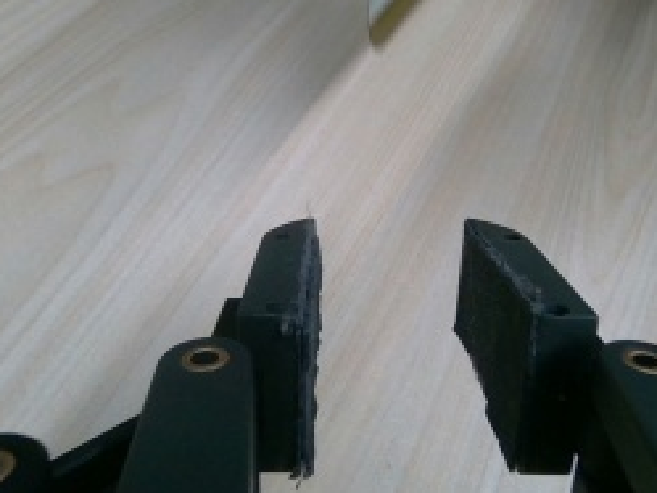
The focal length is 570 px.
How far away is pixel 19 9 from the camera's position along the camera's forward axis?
0.221 m

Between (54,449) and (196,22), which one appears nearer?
(54,449)

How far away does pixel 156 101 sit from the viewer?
8.36 inches

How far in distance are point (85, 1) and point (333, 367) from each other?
17.8 cm

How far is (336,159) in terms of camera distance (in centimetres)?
21.4

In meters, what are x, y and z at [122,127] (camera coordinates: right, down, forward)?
(-0.074, -0.043, 0.204)

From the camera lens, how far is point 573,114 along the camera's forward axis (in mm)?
248

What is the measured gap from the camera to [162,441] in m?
0.058

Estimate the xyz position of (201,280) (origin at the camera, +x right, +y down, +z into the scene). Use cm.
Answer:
(-4.0, 1.1, 18.3)

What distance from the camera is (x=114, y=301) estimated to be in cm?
17.5

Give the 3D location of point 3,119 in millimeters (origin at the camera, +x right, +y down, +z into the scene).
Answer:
(-112, -44, 197)

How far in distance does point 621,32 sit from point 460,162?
13.5cm

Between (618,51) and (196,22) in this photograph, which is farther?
(618,51)

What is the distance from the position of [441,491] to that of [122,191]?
0.452 ft

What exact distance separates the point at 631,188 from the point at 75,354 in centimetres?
21.7

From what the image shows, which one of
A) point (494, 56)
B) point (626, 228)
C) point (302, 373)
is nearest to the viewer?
point (302, 373)

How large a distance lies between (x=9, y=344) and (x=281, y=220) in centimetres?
9.0

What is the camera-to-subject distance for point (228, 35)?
0.234 metres

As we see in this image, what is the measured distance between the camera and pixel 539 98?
0.249 m

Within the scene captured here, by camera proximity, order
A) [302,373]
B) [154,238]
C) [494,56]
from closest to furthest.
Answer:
[302,373] < [154,238] < [494,56]

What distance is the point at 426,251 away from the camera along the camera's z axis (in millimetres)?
202

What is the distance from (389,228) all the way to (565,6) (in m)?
0.173

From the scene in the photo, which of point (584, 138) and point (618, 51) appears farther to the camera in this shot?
point (618, 51)
